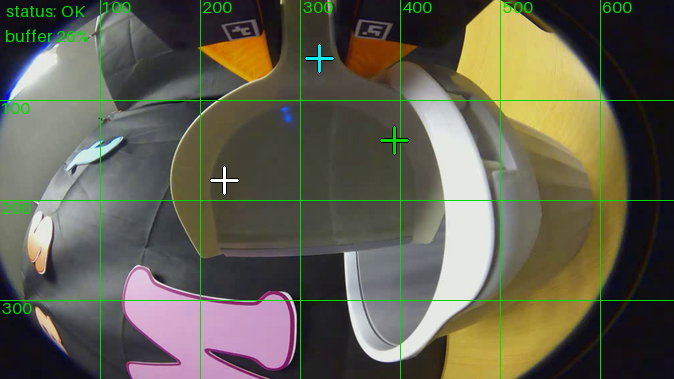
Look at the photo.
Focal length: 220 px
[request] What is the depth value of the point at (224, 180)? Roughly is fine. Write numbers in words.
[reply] fourteen centimetres
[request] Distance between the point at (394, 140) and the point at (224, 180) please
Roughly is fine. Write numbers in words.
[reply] thirteen centimetres
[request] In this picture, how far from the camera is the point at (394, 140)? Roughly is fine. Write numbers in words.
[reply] fifteen centimetres
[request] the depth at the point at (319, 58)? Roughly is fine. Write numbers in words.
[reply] ten centimetres
